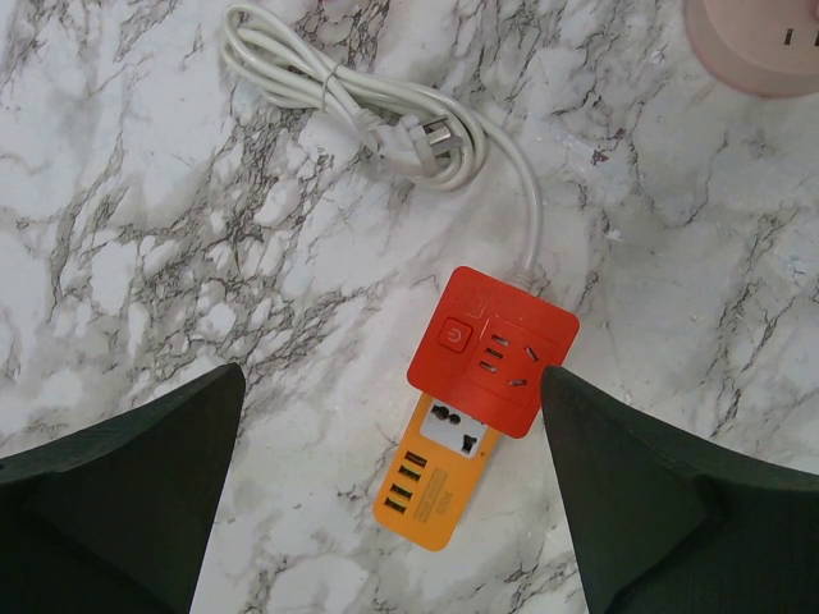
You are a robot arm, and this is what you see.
[request] Give the distance from the end effector fingertips to the red cube socket seen at x=490, y=342. Use centimeters. Digits only.
[reply] 7.9
[request] What's the remaining forward stroke to the orange USB block seen at x=444, y=448 in centimeters? Digits only.
[reply] 4.3
[request] Figure out whether the orange USB block seen at x=444, y=448 lies left or right of the hand.
[reply] right
